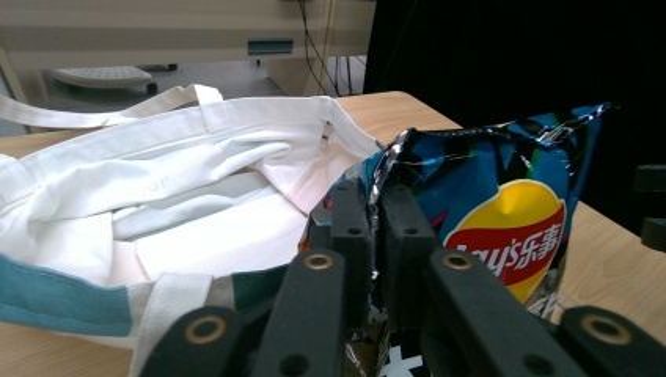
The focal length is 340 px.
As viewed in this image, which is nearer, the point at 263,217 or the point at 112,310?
the point at 112,310

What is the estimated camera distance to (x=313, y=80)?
164.6 cm

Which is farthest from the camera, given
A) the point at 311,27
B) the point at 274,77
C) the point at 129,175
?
the point at 274,77

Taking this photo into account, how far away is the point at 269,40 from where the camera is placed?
1.43 metres

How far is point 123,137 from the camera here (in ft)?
1.03

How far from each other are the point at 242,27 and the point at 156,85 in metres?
0.65

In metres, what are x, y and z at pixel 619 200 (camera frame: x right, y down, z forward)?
(0.880, 0.035, 1.039)

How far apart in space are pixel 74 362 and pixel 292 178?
9.10 inches

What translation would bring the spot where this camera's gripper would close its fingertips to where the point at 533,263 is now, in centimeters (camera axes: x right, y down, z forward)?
(7.6, 2.4, 3.1)

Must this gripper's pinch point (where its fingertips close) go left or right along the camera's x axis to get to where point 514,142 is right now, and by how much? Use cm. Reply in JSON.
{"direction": "right", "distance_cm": 5.6}

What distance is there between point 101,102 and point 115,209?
1568 mm

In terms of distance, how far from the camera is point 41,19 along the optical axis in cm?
103.7

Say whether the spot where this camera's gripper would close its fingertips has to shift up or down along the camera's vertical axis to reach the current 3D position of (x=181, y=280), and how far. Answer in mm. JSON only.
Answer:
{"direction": "down", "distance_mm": 36}

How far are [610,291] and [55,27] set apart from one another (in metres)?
1.49

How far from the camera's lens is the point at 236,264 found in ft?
0.96

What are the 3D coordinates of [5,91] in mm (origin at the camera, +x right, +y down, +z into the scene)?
(-1021, -302, 1056)

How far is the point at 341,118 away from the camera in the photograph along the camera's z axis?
0.33m

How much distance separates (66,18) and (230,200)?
116.4 cm

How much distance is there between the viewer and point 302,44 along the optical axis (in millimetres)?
1518

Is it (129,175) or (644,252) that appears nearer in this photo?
(129,175)

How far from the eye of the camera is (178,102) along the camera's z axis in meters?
0.44

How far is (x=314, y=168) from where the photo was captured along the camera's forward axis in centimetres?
37.9

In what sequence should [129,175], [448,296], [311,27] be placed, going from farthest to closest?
[311,27], [129,175], [448,296]

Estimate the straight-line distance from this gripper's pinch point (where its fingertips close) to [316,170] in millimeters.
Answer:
268

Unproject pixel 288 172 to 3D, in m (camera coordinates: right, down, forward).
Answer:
(-0.049, -0.018, 0.370)

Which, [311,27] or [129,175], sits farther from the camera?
[311,27]

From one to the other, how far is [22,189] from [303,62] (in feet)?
5.05
